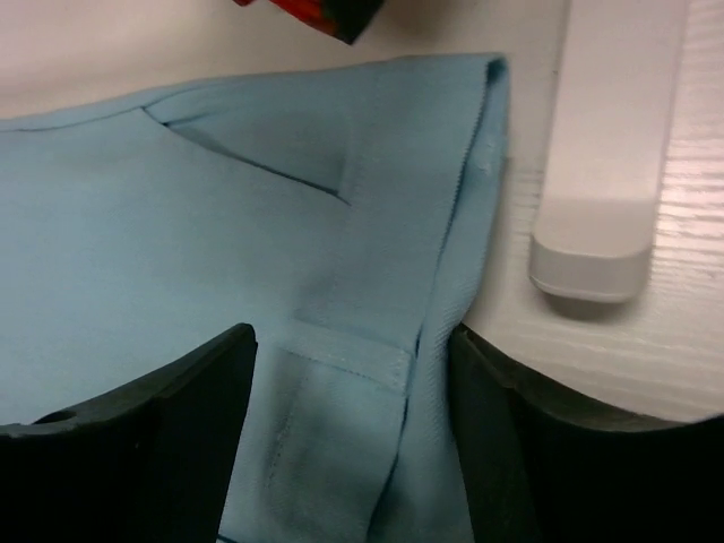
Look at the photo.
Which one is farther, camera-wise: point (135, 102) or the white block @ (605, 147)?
point (135, 102)
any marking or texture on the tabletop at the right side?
fine parallel lines
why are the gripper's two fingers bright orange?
They aren't orange, both fingers are black.
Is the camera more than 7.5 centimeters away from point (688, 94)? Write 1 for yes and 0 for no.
1
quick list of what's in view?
folded fabric, pale bar-shaped object, red and dark item, black gripper fingers
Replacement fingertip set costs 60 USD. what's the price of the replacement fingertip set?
60 USD
